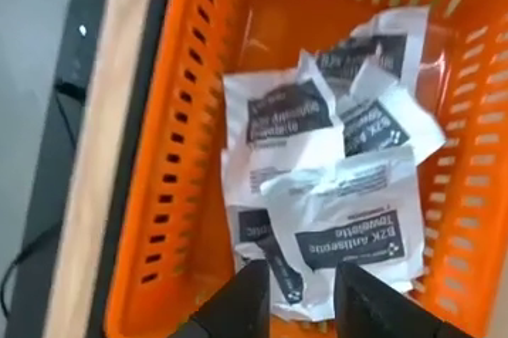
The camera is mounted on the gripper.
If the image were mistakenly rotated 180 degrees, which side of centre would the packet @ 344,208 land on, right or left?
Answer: Left.
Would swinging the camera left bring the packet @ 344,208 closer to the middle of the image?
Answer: No.
